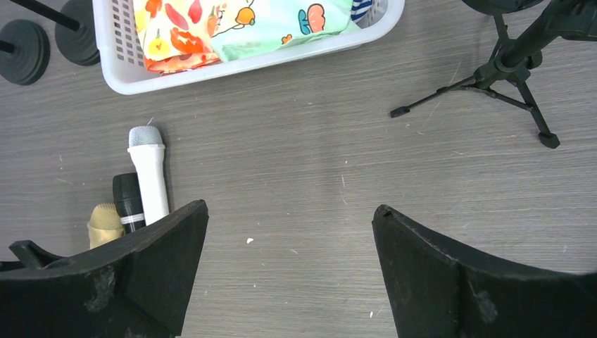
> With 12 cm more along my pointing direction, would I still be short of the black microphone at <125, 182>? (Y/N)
Y
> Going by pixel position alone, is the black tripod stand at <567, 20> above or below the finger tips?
above
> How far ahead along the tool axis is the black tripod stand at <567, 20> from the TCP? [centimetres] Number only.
9.4
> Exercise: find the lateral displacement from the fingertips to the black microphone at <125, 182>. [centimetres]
left 23.9
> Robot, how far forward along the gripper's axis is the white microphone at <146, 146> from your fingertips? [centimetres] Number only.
21.5
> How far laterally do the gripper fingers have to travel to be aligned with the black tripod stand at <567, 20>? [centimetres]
right 15.9
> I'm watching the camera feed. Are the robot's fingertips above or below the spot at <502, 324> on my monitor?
above
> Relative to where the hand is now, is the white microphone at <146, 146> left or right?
left
